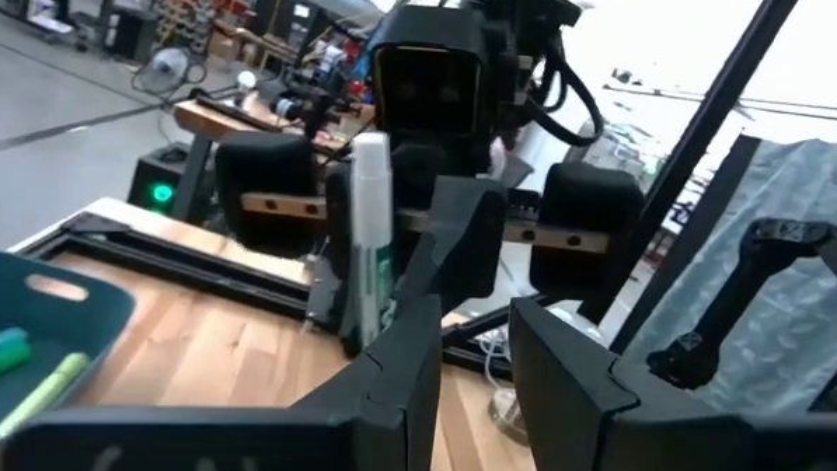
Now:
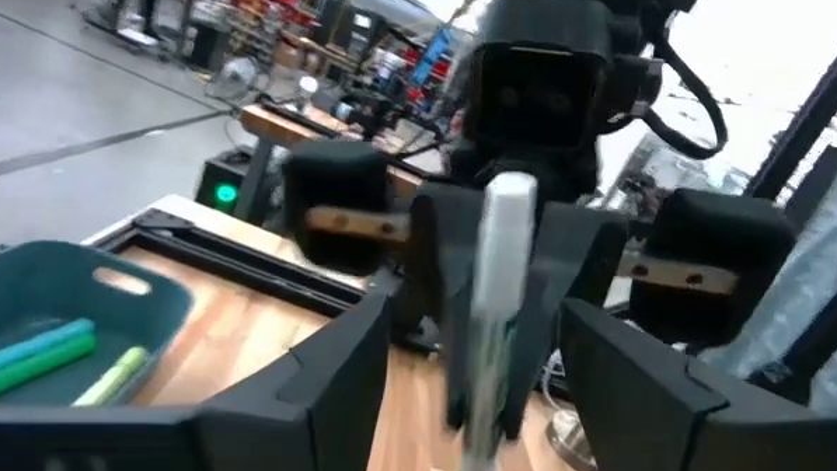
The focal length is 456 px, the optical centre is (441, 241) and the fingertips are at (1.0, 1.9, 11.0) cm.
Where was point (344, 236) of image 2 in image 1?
[273, 216]
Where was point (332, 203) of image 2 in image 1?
[262, 189]
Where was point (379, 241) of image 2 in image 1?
[305, 221]
